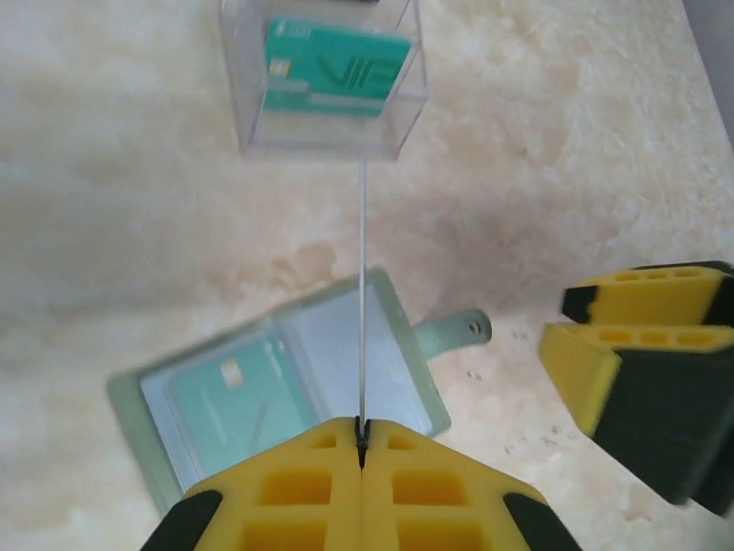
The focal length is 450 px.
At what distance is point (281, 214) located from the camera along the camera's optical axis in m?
0.259

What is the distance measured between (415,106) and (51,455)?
0.297m

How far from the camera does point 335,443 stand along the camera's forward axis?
0.266 feet

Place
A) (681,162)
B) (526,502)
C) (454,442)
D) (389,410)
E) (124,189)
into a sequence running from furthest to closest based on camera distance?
(681,162) → (454,442) → (389,410) → (124,189) → (526,502)

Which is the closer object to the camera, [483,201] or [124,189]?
[124,189]

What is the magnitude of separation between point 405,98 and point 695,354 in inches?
9.93

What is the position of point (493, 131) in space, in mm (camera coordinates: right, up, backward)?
(107, 118, -359)

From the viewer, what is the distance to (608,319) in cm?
21.2

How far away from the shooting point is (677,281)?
193 mm

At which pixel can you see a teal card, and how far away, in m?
[333, 69], 0.254 m

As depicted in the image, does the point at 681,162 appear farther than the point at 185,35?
Yes

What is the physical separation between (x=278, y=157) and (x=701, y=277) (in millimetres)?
219

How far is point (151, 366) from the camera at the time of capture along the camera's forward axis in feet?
0.693

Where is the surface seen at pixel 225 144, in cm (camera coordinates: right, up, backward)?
(-7.5, 7.6, -25.3)

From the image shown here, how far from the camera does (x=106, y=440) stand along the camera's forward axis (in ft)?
0.643

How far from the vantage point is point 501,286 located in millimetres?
324

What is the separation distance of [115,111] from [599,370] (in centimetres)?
25.0

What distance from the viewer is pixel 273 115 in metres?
0.267
